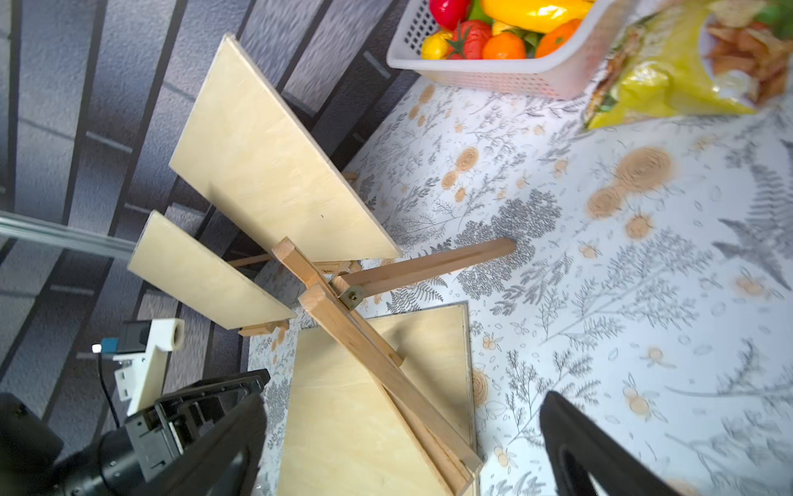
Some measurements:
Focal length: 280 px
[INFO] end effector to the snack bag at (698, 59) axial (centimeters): 20.5
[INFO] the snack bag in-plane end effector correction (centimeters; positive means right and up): [23.9, 11.7]
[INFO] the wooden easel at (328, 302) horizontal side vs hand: left
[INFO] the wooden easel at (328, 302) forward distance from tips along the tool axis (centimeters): 7.0
